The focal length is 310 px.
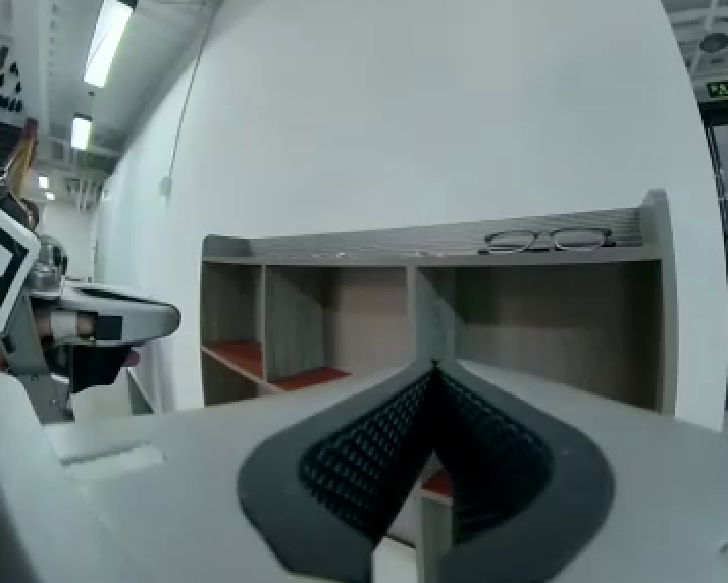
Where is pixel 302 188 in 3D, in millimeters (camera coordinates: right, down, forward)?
(-143, -224, 675)

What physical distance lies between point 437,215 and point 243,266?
56.9 cm

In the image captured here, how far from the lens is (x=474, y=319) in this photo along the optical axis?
428 millimetres

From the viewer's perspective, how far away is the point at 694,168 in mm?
205

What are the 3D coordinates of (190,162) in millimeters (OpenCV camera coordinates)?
(-794, -523, 1258)

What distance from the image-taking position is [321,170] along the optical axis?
0.63 m

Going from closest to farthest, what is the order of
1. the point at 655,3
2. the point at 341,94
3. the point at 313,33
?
1. the point at 655,3
2. the point at 341,94
3. the point at 313,33

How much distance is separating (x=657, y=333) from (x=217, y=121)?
4.609ft

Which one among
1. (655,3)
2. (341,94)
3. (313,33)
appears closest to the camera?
(655,3)

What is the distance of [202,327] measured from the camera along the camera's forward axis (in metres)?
0.76

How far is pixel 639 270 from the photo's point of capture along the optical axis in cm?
27.1

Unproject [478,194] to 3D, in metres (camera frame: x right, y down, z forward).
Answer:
(0.160, -0.135, 0.400)

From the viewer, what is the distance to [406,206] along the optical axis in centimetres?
48.5

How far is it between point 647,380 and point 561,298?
0.15 metres

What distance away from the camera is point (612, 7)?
217 millimetres

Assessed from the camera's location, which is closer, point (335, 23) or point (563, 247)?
point (563, 247)

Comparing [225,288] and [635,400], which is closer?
[635,400]

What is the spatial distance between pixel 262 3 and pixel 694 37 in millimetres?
2585

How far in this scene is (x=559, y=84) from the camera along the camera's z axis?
0.972ft

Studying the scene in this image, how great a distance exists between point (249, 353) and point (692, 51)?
2927mm

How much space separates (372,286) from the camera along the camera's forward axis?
0.55 m

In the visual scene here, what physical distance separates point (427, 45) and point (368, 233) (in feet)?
1.20
